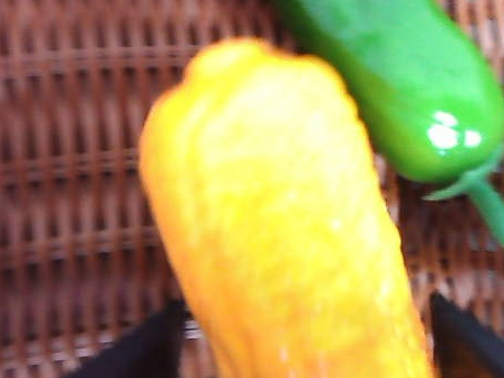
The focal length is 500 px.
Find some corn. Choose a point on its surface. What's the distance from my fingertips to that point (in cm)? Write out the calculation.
Where the fingertips would meet: at (313, 311), depth ~ 12.3 cm
Corn: at (291, 255), depth ~ 9.1 cm
Ahead = object depth - fingertip depth = 9.1 - 12.3 = -3.2 cm
Right of the fingertips ~ -0.4 cm
Down from the fingertips ~ -1.8 cm
Straight-line distance = sqrt(ahead**2 + right**2 + down**2) = sqrt((-3.2)**2 + (-0.4)**2 + (-1.8)**2) = 3.7 cm
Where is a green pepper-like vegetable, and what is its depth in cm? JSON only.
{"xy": [385, 49], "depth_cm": 10.9}
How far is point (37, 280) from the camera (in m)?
0.12
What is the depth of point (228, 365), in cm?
9.8
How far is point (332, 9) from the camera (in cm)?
11.2
